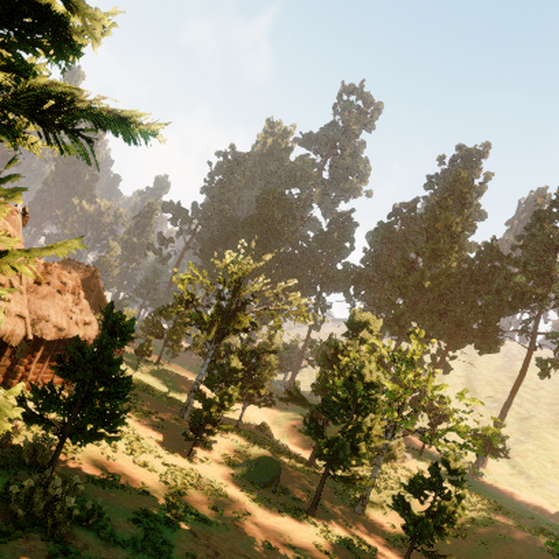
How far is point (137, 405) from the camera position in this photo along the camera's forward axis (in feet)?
97.5

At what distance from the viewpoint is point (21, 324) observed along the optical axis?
15.9 m

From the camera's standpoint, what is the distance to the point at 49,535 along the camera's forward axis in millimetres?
9970

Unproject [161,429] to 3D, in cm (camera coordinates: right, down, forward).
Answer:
(-763, 977, 2670)

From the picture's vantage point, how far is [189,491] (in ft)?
59.2

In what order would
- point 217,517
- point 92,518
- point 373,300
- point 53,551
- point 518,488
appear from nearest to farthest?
point 53,551, point 92,518, point 217,517, point 518,488, point 373,300

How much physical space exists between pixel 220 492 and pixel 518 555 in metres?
17.3

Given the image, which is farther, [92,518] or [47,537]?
[92,518]

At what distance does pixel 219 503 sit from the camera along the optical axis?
59.6 feet

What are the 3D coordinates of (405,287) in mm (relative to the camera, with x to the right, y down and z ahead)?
(14889, 1369, 54532)

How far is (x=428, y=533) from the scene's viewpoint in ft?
58.2

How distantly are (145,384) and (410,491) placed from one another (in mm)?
24159

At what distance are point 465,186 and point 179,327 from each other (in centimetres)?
3895

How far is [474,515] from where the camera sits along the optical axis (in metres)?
28.1

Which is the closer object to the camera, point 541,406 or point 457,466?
point 457,466

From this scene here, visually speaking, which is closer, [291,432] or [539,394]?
[291,432]

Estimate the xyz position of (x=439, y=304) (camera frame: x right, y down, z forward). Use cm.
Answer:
(1855, 327, 5335)

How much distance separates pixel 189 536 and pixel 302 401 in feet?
74.6

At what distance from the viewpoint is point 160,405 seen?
31866mm

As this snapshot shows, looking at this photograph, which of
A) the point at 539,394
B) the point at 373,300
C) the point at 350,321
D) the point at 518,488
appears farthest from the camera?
the point at 539,394

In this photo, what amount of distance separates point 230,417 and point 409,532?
24.5 m

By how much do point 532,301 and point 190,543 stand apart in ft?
145

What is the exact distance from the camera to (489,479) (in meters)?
41.1
